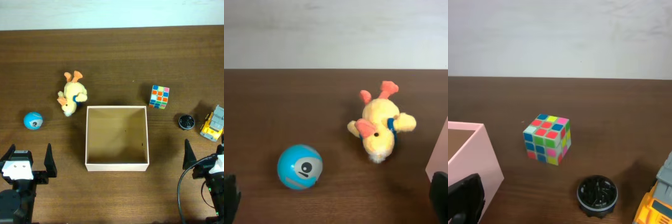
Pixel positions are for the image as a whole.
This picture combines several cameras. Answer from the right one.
Query: Figure out whether the yellow toy truck located at (x=670, y=196) lies left or right of the hand. Answer in a sentence.
Result: To grasp the yellow toy truck located at (x=670, y=196), the jaws have to slide right.
Query: Ignoring left-right and up-down, how far ahead of the fingers along the gripper's pointing direction is the yellow toy truck located at (x=670, y=196)? Answer in a sentence.
Result: The approach depth from the fingertips to the yellow toy truck located at (x=670, y=196) is about 73 mm.
Query: With depth held fixed, what translation aligns the gripper with the black round disc located at (x=597, y=193)? Answer in a sentence.
Result: Centering the claw on the black round disc located at (x=597, y=193) means moving it 20 mm to the right and 129 mm down.
